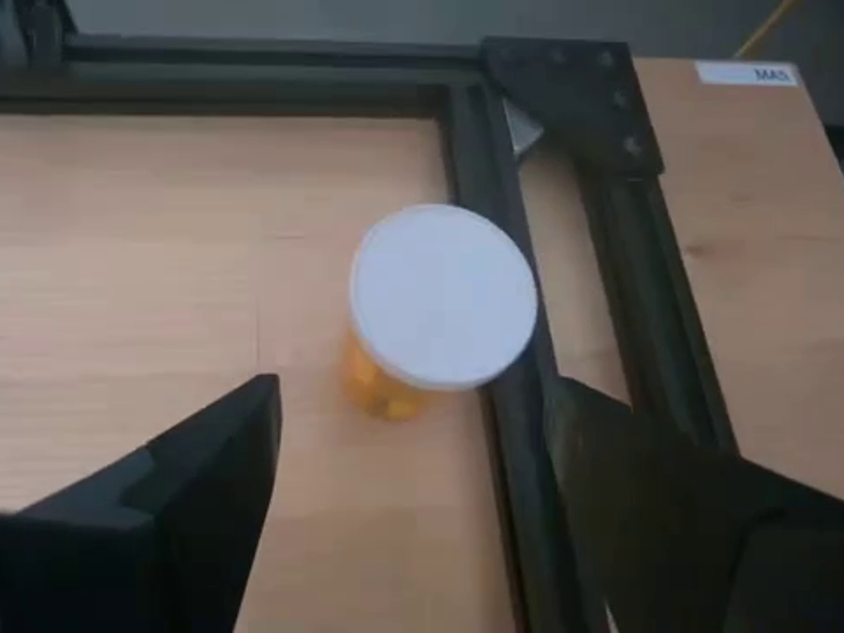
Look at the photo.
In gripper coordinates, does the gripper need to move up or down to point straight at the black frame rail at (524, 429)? It's down in the gripper's frame.
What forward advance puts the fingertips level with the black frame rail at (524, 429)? 56 mm ahead.
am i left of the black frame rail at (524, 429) yes
